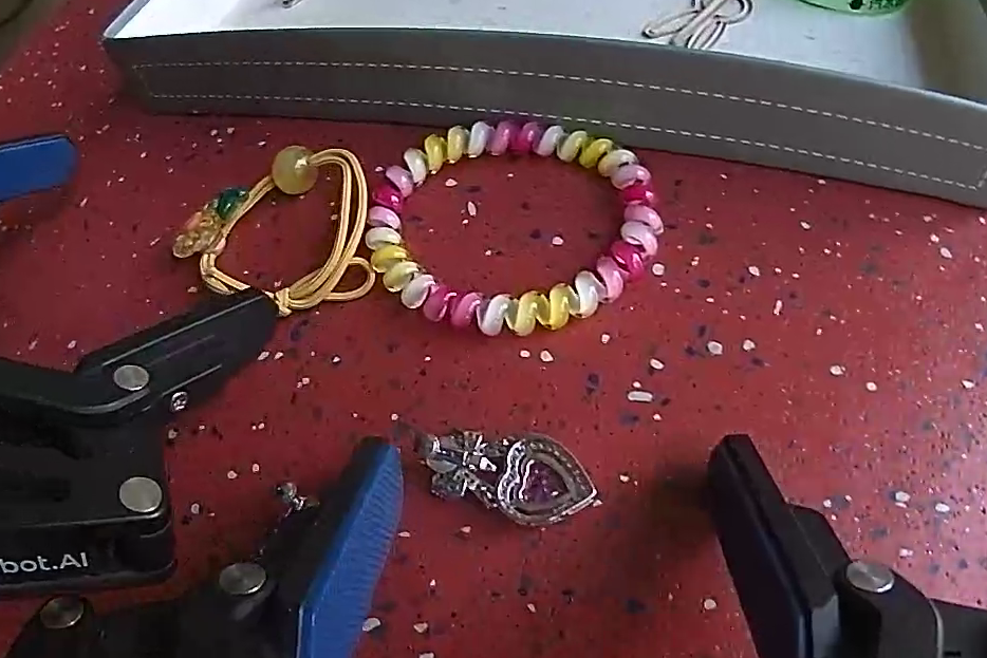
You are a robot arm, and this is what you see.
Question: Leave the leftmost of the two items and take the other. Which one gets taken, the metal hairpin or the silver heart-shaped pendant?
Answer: the metal hairpin

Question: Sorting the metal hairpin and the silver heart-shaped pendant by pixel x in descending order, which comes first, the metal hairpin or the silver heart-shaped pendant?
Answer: the metal hairpin

